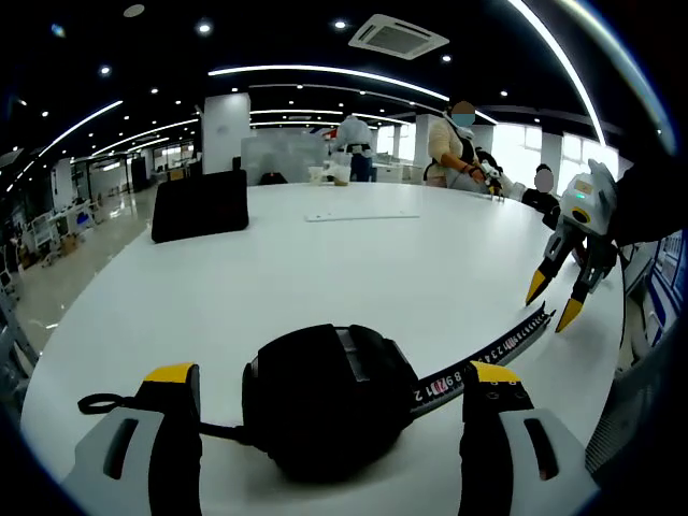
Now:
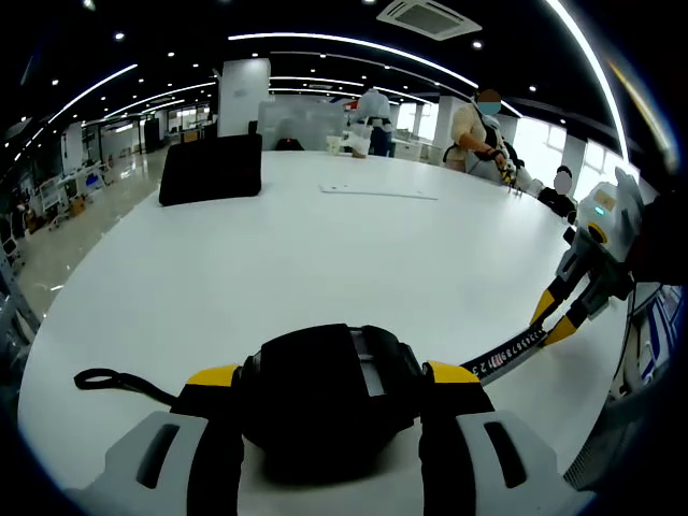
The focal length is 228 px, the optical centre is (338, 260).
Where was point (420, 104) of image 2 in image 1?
[398, 126]
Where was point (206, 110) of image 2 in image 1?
[191, 147]
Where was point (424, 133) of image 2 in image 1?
[404, 155]
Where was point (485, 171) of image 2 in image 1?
[465, 184]
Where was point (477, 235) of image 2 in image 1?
[463, 245]
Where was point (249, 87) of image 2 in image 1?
[231, 123]
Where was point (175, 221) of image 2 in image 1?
[167, 257]
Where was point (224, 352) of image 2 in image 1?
[222, 375]
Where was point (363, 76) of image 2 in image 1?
[341, 104]
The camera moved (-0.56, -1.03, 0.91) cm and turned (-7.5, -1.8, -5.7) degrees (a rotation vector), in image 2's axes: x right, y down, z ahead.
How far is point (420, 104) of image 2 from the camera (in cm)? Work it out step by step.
Match in image 1: (398, 126)
Lens distortion: too large to triangulate
Depth by eye ≈ 501.7 cm
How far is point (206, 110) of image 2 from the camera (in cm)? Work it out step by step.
Match in image 1: (191, 147)
Lens distortion: too large to triangulate
Depth by eye ≈ 392.7 cm
